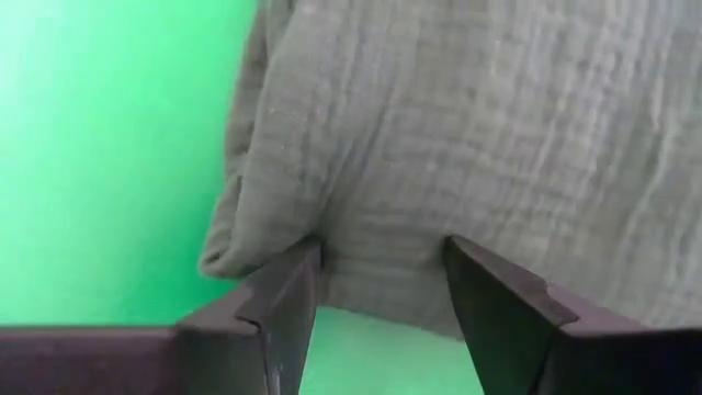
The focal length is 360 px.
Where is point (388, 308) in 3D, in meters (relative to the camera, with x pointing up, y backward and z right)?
(-0.035, -0.112, 0.012)

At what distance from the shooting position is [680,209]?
11.7cm

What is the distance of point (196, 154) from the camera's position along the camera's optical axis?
0.356 ft

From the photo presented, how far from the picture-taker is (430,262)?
110mm

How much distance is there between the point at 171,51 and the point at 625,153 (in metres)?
0.146

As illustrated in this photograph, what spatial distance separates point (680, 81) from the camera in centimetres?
11.3

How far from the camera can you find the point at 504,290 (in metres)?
0.075

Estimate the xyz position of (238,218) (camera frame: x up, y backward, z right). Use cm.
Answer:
(-0.6, -9.8, -3.1)

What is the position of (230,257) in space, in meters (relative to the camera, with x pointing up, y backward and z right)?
(-0.016, -0.099, -0.034)

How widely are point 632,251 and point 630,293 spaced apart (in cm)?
1.4

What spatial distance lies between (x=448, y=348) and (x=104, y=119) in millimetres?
133

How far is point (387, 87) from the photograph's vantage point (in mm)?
100

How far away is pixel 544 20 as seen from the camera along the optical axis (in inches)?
4.14

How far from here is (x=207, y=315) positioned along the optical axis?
61 millimetres

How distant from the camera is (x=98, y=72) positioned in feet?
0.339

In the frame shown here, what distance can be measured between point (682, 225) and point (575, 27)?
7.4cm

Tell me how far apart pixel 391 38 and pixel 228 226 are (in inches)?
2.76

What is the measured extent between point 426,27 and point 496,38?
21 mm
